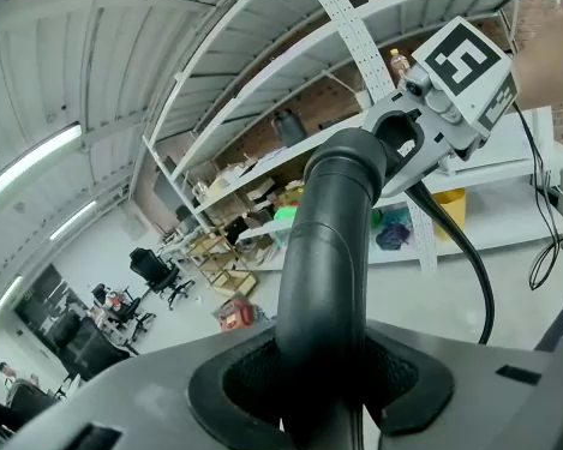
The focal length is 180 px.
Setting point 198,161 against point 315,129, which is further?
point 198,161

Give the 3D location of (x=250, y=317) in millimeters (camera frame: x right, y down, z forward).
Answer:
(-196, 538, 1010)

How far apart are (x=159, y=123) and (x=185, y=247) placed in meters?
2.009

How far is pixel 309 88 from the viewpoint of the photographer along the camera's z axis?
125.5cm

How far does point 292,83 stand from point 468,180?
1259mm

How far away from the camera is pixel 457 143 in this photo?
0.361 feet

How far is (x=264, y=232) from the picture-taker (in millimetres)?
1504

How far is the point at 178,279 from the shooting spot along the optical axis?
157.06 inches

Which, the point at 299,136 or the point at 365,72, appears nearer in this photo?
the point at 365,72

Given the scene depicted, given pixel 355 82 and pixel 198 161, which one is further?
pixel 198 161

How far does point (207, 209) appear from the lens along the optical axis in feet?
8.897

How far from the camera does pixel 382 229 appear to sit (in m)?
1.188

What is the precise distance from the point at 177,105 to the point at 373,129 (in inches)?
67.90

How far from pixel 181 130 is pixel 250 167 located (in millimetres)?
1262

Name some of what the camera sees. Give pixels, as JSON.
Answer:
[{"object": "vacuum hose", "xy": [329, 239]}]

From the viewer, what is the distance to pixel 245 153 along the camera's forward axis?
1942mm

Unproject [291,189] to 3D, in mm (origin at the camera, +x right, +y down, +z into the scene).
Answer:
(83, -332, 1664)

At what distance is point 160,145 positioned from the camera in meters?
2.731
